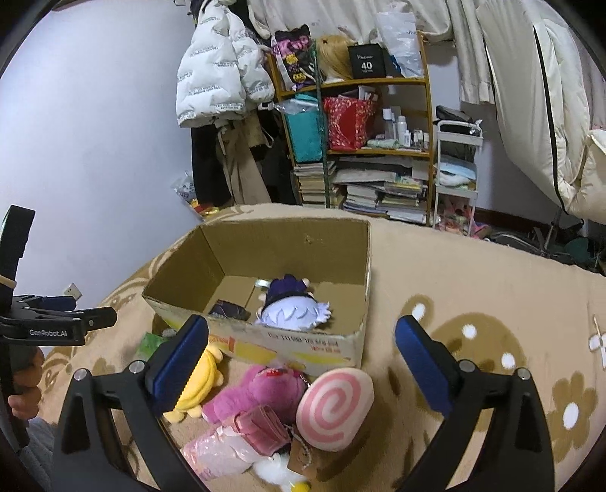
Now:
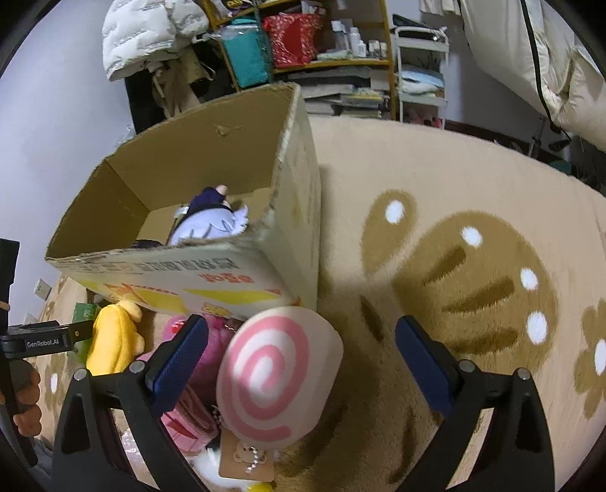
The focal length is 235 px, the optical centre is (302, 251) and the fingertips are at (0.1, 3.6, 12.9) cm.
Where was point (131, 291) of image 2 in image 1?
[231, 343]
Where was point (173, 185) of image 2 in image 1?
[253, 263]
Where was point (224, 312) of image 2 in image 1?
[301, 367]
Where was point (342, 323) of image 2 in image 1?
[375, 383]
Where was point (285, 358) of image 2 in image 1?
[346, 396]
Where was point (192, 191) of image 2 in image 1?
[271, 272]
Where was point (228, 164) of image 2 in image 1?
[307, 262]
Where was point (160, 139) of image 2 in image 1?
[254, 231]
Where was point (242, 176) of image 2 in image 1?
[316, 271]
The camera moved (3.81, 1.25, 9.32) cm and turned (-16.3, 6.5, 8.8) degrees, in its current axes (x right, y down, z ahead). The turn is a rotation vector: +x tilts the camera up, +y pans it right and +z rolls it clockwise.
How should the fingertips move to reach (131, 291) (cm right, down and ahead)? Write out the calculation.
Same point in image 1: (231, 343)
Lens distortion: too large to triangulate
Depth by eye: about 13.6 cm
Right of the camera: about -12.4 cm
Down from the camera: about 2.9 cm
Offset = (right, down, depth) - fingertips = (-12.4, 2.9, 13.6) - (0.1, 3.6, 12.9) = (-12.5, -0.7, 0.7) cm
Would the fingertips close on that exact spot? no
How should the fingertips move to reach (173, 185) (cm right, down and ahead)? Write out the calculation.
Same point in image 1: (253, 263)
Lens distortion: too large to triangulate
Depth by eye: about 23.3 cm
Right of the camera: about -14.8 cm
Down from the camera: about -7.6 cm
Offset = (right, down, depth) - fingertips = (-14.8, -7.6, 23.3) - (0.1, 3.6, 12.9) = (-14.9, -11.2, 10.4) cm
Would the fingertips close on that exact spot? no
